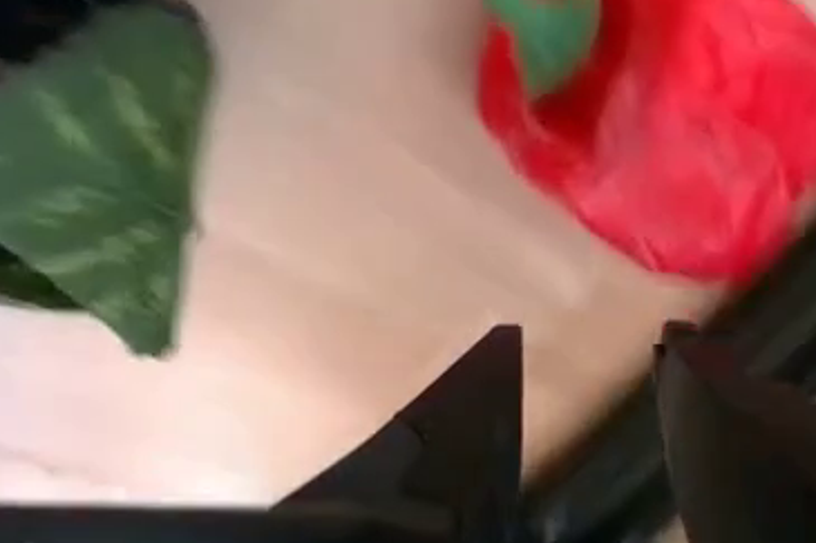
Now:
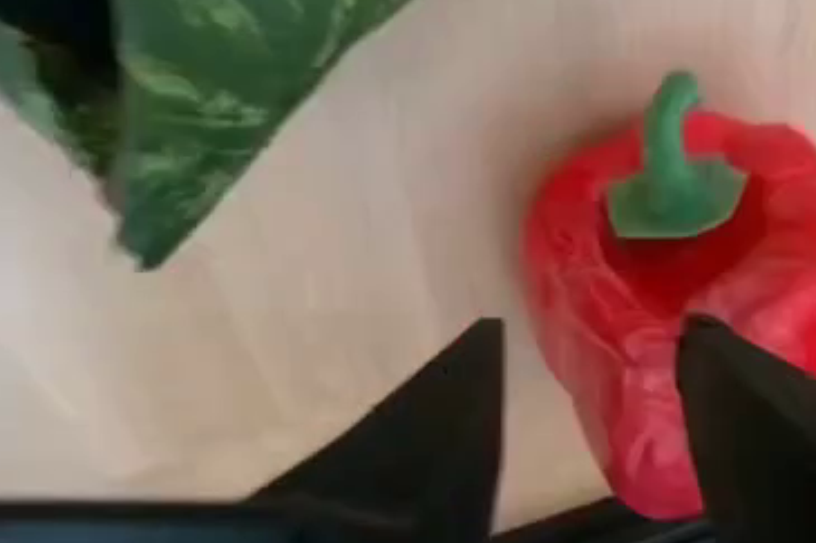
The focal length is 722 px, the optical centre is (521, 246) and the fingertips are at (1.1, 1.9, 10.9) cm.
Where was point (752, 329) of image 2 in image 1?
[649, 129]
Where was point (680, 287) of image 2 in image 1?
[588, 114]
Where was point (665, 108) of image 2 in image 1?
out of view
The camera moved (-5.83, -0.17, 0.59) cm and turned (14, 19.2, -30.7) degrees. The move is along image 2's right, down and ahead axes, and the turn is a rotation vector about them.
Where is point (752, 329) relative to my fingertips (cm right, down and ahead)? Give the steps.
Match in image 1: (649, 129)
Lens distortion: small
With the camera's turn undone = (649, 129) rotated by (-14, -19.2, 30.7) degrees = (410, 317)
Parallax in x = 410 − 752 = -342 px
Pixels from centre = 410 − 521 = -111 px
Depth = (focal length × move right − pixels from centre × move ahead) ÷ parallax = (722 × (-5.83) − (-111) × 0.59) ÷ (-342) = (-4209.26 − (-65.49)) ÷ (-342) = -4143.77 ÷ (-342) = 12.1 cm
Right of the camera = (x − centre x) × depth ÷ focal length = (752 − 521) × 12.1 ÷ 722 = 3.9 cm
Down from the camera = (y − centre y) × depth ÷ focal length = (329 − 246) × 12.1 ÷ 722 = 1.4 cm
From the fingertips = (right, down, depth) − fingertips = (3.9, 1.4, 12.1) − (1.1, 1.9, 10.9) = (2.8, -0.5, 1.2) cm
Between the fingers? maybe
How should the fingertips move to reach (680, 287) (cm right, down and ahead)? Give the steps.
Match in image 1: (588, 114)
Lens distortion: small
With the camera's turn undone = (588, 114) rotated by (-14, -19.2, 30.7) degrees = (366, 273)
Parallax in x = 366 − 680 = -314 px
Pixels from centre = 366 − 521 = -155 px
Depth = (focal length × move right − pixels from centre × move ahead) ÷ parallax = (722 × (-5.83) − (-155) × 0.59) ÷ (-314) = (-4209.26 − (-91.45)) ÷ (-314) = -4117.81 ÷ (-314) = 13.1 cm
Right of the camera = (x − centre x) × depth ÷ focal length = (680 − 521) × 13.1 ÷ 722 = 2.9 cm
Down from the camera = (y − centre y) × depth ÷ focal length = (287 − 246) × 13.1 ÷ 722 = 0.7 cm
From the fingertips = (right, down, depth) − fingertips = (2.9, 0.7, 13.1) − (1.1, 1.9, 10.9) = (1.8, -1.2, 2.2) cm
Between the fingers? no
